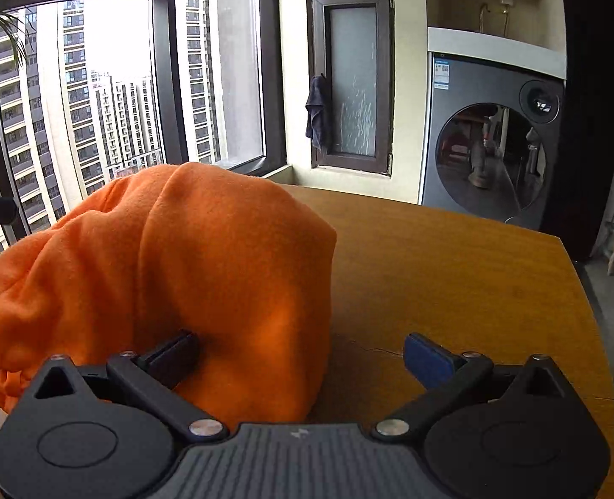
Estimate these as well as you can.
Compute the depth of point x=458, y=108 in camera coordinates. I need it in inches. Just the number.
47
What's the length of the vector from point x=197, y=309 to point x=427, y=244? I need it in inches. Just the number.
11
Tell me: point x=287, y=171 or point x=197, y=309, which is nearer the camera?
point x=197, y=309
